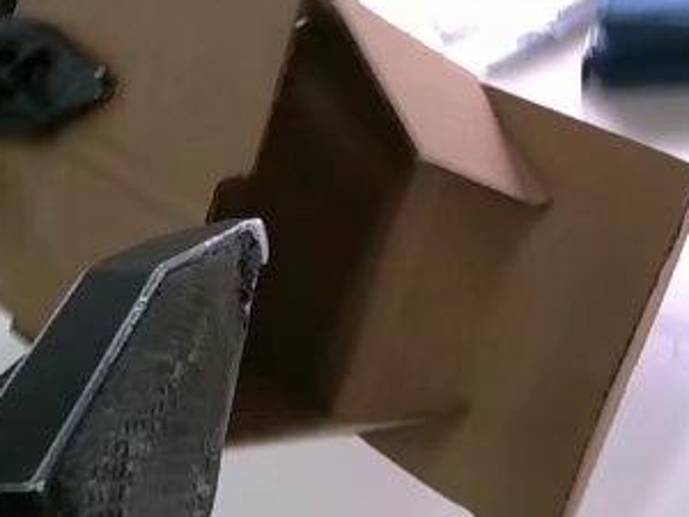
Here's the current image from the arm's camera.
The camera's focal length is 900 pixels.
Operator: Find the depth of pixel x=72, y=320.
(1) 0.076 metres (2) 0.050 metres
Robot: 1
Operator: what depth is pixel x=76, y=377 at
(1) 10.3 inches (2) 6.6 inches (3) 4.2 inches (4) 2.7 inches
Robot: 4
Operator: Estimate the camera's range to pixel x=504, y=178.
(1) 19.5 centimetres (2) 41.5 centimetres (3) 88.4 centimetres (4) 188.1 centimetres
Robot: 1
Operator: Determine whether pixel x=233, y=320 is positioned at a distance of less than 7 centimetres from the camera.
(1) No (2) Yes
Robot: 1
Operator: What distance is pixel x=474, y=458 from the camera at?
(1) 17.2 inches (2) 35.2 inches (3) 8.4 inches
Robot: 3
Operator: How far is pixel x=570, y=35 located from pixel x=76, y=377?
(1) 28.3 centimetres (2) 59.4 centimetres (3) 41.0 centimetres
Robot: 2
